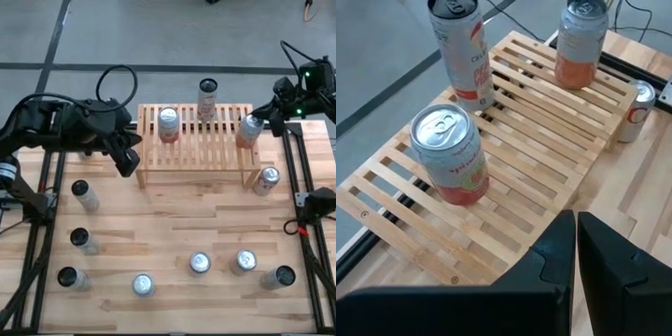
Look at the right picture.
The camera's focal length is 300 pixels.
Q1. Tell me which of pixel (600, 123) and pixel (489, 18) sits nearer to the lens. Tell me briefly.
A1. Pixel (600, 123) is in front.

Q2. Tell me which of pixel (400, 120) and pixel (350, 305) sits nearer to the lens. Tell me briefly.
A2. Pixel (350, 305) is in front.

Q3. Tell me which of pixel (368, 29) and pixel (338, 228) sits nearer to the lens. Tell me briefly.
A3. Pixel (338, 228) is in front.

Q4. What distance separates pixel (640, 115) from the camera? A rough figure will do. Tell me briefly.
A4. Close to 0.5 meters.

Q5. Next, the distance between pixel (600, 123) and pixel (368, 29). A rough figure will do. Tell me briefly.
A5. About 2.2 meters apart.

